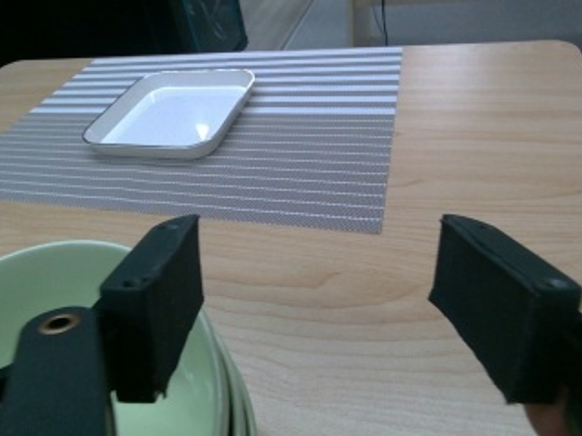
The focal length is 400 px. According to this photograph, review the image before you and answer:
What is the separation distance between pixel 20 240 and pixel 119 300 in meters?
0.322

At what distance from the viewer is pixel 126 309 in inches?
2.63

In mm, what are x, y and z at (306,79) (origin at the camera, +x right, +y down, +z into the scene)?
(18, -158, 448)

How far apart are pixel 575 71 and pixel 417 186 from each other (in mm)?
228

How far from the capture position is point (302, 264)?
10.41 inches

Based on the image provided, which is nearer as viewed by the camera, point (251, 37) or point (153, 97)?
point (153, 97)

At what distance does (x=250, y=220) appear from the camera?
0.983 ft

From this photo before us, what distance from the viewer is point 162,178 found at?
352 millimetres

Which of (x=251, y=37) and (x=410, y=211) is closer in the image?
(x=410, y=211)

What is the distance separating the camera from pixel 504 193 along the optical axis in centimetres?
28.3

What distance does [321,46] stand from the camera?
1.999 m

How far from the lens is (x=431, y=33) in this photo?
199.5cm

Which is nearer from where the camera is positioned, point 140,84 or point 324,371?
point 324,371

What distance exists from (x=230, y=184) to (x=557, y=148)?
0.858 feet

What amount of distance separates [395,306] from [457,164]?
0.141m

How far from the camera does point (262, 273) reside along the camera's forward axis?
0.263 meters

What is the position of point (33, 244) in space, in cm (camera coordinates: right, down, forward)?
(-20.9, 2.1, 31.7)

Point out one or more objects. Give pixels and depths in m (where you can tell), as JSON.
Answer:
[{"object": "dish", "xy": [170, 113], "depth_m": 0.433}, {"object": "top bowl", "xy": [11, 307]}, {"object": "mat", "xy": [311, 171], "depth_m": 0.331}]
